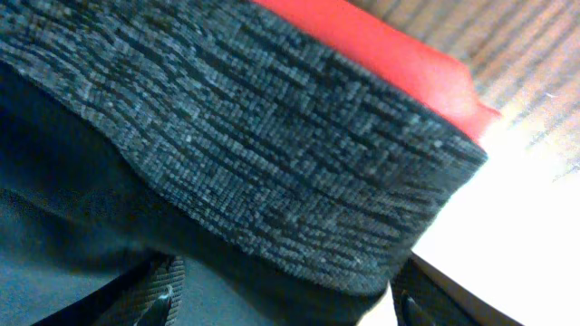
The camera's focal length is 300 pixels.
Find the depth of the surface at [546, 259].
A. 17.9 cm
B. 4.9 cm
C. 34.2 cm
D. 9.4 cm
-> D
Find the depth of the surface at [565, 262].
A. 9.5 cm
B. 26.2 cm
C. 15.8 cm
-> A
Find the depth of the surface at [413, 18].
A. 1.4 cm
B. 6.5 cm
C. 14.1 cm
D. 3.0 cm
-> B
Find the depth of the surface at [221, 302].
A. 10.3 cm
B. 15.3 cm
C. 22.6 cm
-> A
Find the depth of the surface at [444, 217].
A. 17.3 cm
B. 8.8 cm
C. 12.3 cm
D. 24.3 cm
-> B
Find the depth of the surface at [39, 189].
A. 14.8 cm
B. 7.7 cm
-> B
